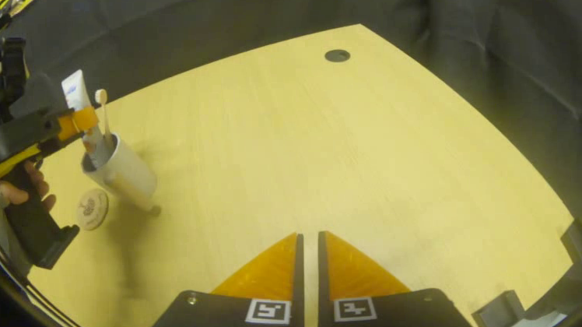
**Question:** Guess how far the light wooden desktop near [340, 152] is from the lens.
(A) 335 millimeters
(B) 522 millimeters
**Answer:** (A) 335 millimeters

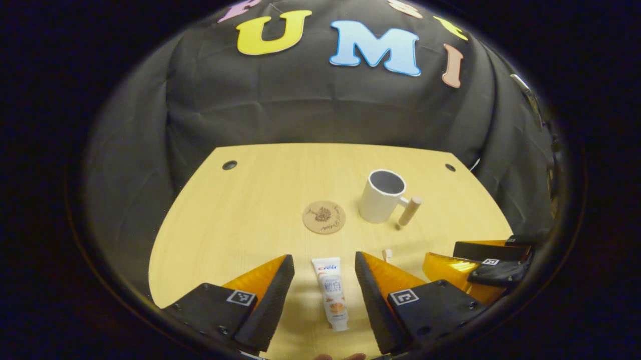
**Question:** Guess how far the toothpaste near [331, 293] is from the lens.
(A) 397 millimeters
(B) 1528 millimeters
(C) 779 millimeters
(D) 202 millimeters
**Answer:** (D) 202 millimeters

